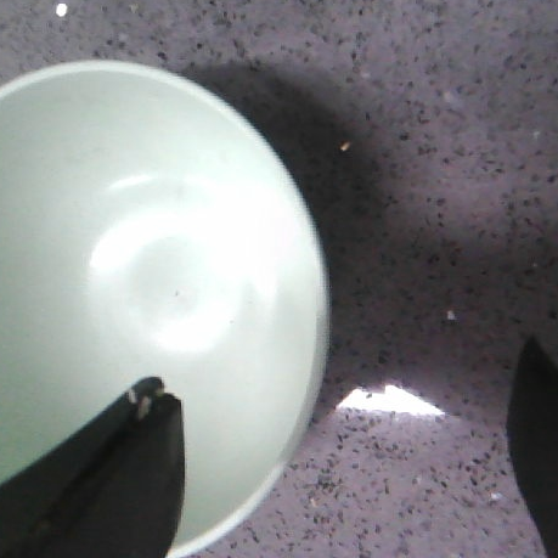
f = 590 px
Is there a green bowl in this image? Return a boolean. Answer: True
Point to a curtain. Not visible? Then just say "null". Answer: null
